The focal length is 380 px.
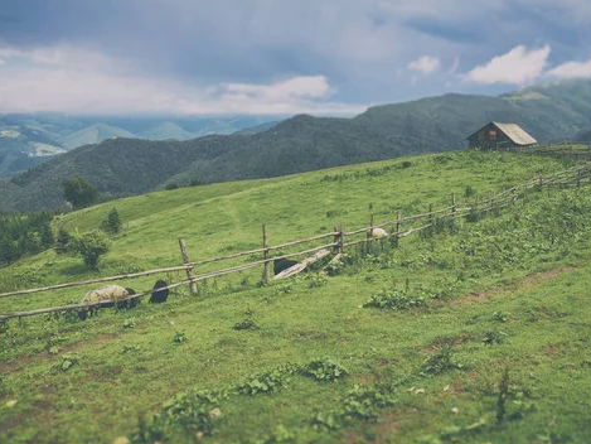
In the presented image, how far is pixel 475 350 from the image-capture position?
9.77 metres

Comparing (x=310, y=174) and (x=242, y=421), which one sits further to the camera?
(x=310, y=174)

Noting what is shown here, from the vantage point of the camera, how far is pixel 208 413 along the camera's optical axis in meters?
7.86

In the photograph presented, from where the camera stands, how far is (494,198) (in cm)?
2651

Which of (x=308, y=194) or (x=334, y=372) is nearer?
(x=334, y=372)

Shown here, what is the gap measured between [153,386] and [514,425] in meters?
7.85

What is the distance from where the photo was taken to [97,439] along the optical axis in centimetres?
748

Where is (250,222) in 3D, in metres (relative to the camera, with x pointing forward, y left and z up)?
(37.41, 4.38, -0.08)

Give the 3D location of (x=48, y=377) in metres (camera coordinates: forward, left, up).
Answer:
(9.94, 6.23, -3.95)

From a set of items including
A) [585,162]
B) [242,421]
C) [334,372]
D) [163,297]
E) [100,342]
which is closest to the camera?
[242,421]

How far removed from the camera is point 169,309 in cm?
1489

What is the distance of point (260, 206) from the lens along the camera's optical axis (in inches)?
1658

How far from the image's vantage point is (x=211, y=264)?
25.6 m

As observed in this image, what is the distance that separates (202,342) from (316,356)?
3541 millimetres

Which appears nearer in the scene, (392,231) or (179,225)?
(392,231)

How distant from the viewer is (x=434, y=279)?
15.3 metres

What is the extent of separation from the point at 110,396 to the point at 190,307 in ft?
20.0

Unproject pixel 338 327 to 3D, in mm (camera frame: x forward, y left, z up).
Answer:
(11904, -1372, -3329)

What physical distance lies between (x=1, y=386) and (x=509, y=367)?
12195mm

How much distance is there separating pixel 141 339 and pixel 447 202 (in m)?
25.5

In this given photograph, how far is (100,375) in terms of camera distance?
9.97 meters

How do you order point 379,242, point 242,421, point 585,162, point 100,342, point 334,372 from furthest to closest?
1. point 585,162
2. point 379,242
3. point 100,342
4. point 334,372
5. point 242,421

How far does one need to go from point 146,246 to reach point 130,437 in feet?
98.5
